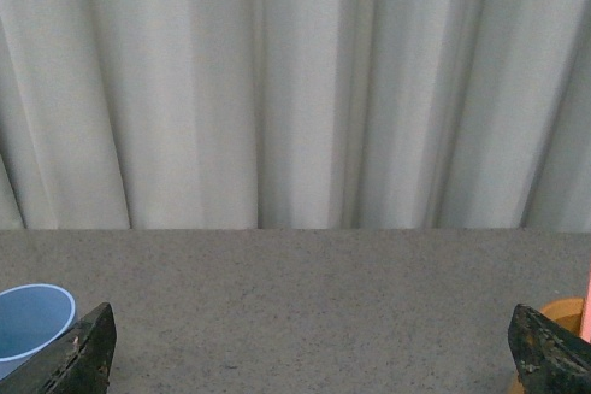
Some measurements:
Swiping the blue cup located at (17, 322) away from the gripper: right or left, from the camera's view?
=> Left
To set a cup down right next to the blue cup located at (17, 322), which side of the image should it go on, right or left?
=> Left
